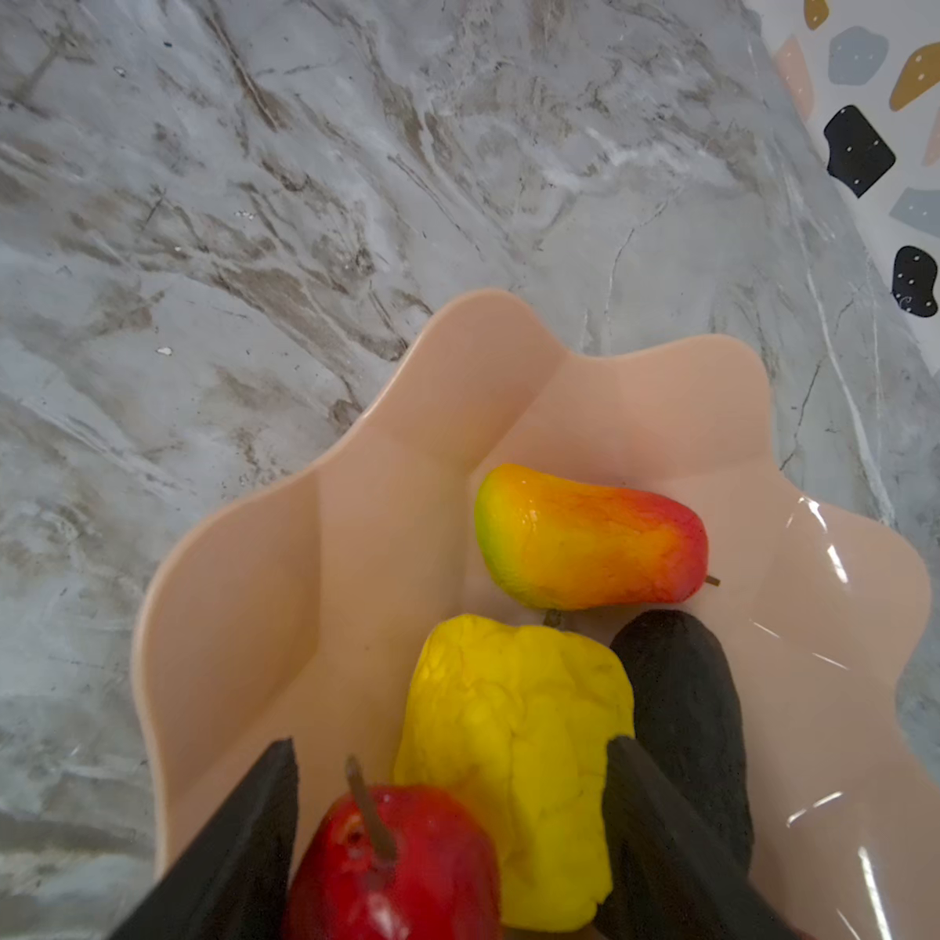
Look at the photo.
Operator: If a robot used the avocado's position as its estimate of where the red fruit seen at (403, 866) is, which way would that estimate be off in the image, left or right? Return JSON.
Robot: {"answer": "right"}
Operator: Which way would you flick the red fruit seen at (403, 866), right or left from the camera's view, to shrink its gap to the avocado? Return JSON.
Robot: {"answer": "right"}
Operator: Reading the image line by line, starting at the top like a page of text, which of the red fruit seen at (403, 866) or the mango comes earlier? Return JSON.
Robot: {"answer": "the mango"}
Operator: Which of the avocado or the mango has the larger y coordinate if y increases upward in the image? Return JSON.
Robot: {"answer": "the mango"}
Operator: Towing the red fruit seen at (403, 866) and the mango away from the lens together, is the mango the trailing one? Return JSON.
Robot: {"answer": "no"}
